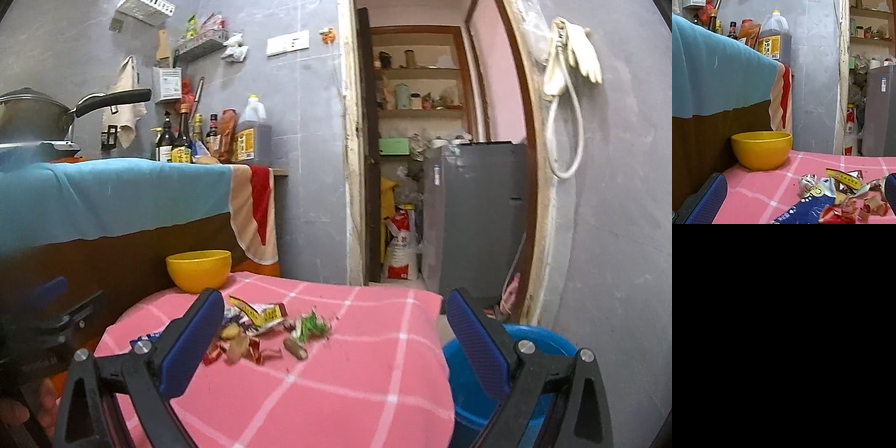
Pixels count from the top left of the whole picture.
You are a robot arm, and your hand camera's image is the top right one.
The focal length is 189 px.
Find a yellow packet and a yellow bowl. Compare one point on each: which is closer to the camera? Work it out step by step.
Yellow packet: at (844, 178), depth ≈ 31.0 cm
Yellow bowl: at (761, 149), depth ≈ 34.6 cm
Depths: 31.0 < 34.6
Closer to the camera: yellow packet
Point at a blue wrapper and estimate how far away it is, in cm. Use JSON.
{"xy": [801, 215], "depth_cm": 22.5}
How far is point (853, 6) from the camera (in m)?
1.867
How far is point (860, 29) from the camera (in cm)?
195.5
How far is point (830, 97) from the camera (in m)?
0.841
